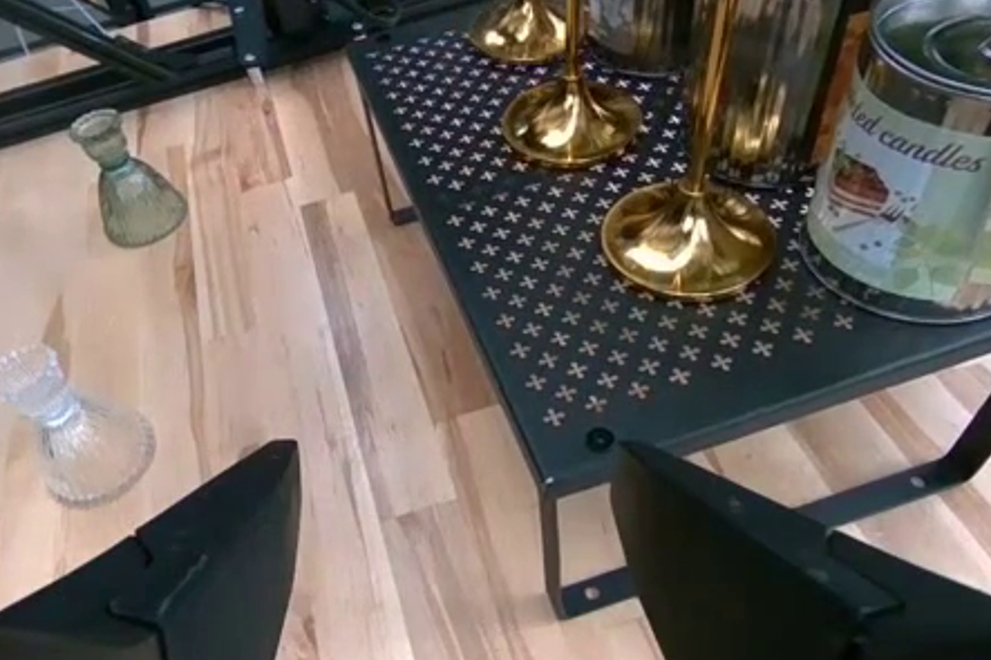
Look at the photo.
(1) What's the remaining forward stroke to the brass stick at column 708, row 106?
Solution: About 6.7 in.
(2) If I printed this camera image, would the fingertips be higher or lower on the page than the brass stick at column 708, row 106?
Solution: In the camera image, the fingertips appear lower than the brass stick at column 708, row 106.
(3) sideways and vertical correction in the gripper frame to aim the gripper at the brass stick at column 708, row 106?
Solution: The sideways and vertical offset from the gripper's axis to the brass stick at column 708, row 106 is 3.8 in right and 1.8 in up.
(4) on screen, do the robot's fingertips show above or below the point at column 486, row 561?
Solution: The robot's fingertips appear above the point at column 486, row 561 in the picture.
